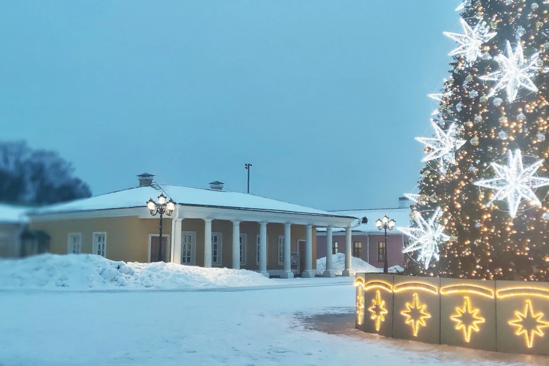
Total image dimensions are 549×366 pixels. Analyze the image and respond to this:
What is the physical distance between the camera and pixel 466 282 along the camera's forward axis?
9031 mm

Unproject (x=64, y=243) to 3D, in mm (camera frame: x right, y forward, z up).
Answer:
(-1225, 3232, -353)

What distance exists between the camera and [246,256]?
34.3 metres

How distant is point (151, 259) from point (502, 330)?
24764mm

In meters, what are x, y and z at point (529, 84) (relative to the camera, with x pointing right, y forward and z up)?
(4.46, 9.66, 1.72)

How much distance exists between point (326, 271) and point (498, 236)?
27.1 metres

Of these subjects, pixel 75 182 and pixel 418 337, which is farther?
pixel 418 337

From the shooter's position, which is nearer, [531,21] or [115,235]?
[531,21]

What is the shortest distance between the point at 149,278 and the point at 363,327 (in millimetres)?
15073

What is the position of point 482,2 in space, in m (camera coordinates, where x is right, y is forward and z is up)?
(4.07, 10.80, 3.53)

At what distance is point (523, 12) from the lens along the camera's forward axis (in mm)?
10180

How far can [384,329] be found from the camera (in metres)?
10.1

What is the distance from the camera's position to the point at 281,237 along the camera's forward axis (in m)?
36.8

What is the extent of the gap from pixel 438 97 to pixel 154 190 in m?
21.8

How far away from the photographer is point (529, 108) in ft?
31.9

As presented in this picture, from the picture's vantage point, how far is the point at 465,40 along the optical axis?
35.4 ft

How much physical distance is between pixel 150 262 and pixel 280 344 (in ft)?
74.1

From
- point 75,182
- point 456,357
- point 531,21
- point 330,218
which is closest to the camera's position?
point 75,182

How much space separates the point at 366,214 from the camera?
5809cm

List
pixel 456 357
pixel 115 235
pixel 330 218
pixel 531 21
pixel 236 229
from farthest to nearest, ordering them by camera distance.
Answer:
pixel 330 218 > pixel 236 229 > pixel 115 235 > pixel 531 21 > pixel 456 357

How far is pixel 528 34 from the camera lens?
1004cm

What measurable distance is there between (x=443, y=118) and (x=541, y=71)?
2.49m

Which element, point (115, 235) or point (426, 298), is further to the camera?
point (115, 235)
